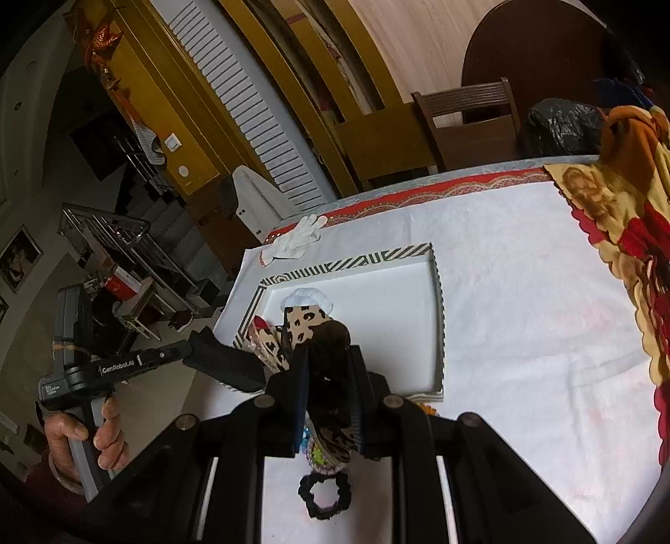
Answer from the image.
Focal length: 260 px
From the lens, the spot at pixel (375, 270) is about 41.4 cm away.
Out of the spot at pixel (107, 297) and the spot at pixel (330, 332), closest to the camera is the spot at pixel (330, 332).
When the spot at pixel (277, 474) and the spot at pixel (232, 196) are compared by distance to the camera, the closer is the spot at pixel (277, 474).
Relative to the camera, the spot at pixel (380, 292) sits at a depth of 38.2 cm.
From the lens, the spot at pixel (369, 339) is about 33.5 cm away.
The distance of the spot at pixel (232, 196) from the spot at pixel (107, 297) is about 283.2 cm.
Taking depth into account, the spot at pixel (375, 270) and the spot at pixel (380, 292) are 4.7 cm apart.
